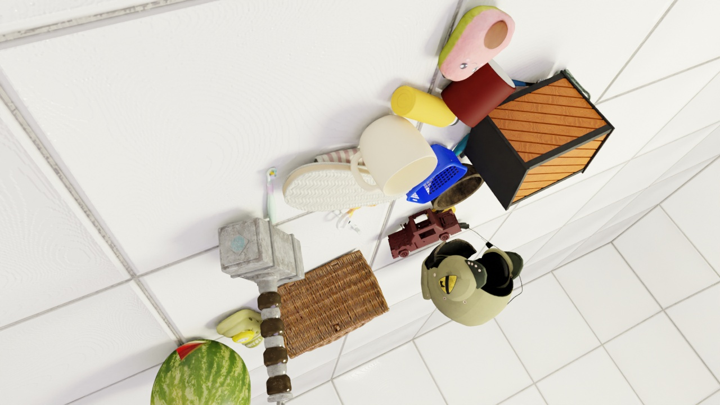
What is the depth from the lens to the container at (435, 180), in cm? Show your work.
Opposite edges: (449, 149), (420, 204)
Physical span across the line of sight ≈ 11.5 cm
Apparent span = √((449 − 420)² + (204 − 149)²) = 62 px
Focal length ≈ 520 px
Depth = focal length × physical span / apparent span = 520 × 11.5 / 62 = 96.5 cm
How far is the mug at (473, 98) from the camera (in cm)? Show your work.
Opposite edges: (453, 113), (502, 69)
Physical span across the line of sight ≈ 10.0 cm
Apparent span = √((502 − 453)² + (113 − 69)²) = 66 px
Depth = focal length × physical span / apparent span = 520 × 10.0 / 66 = 78.8 cm
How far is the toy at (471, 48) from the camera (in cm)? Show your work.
Opposite edges: (440, 72), (507, 14)
Physical span across the line of sight ≈ 11.8 cm
Apparent span = √((507 − 440)² + (72 − 14)²) = 89 px
Depth = focal length × physical span / apparent span = 520 × 11.8 / 89 = 68.9 cm
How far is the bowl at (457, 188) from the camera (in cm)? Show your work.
Opposite edges: (472, 165), (434, 211)
Physical span across the line of sight ≈ 12.2 cm
Apparent span = √((472 − 434)² + (211 − 165)²) = 60 px
Depth = focal length × physical span / apparent span = 520 × 12.2 / 60 = 105.7 cm
